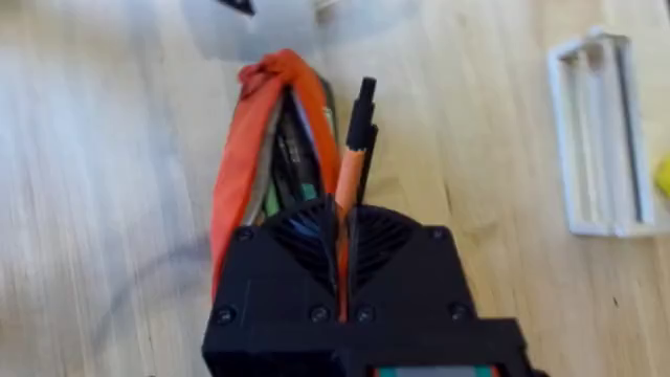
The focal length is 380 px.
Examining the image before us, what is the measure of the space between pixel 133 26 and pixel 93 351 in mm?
263

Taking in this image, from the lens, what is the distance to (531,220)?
14.99 inches

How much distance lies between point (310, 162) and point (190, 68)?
148 millimetres

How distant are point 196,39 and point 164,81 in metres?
0.046

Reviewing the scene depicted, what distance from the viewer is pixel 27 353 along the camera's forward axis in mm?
284

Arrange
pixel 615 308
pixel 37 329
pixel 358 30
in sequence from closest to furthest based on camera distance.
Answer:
1. pixel 37 329
2. pixel 358 30
3. pixel 615 308

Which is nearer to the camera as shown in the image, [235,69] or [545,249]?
[235,69]

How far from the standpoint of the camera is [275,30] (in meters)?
0.346

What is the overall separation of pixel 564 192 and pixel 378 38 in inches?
9.62

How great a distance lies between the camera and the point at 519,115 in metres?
0.389

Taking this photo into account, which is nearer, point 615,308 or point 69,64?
point 69,64

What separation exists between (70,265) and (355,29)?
12.30 inches

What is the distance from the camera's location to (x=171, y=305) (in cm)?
30.7

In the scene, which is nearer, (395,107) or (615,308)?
(395,107)

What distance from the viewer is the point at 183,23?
331 mm

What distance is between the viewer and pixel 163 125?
0.319 metres

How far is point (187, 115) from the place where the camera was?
323mm

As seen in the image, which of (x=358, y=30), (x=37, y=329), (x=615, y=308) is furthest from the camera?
(x=615, y=308)

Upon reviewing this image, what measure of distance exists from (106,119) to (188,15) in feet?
0.372

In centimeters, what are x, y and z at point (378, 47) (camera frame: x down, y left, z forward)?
(-12.9, -3.7, 36.5)

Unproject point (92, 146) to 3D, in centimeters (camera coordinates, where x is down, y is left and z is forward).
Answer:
(-3.0, 19.8, 30.6)

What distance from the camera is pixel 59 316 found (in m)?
0.290

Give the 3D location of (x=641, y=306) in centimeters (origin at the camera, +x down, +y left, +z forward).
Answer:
(12.9, -31.6, 40.0)
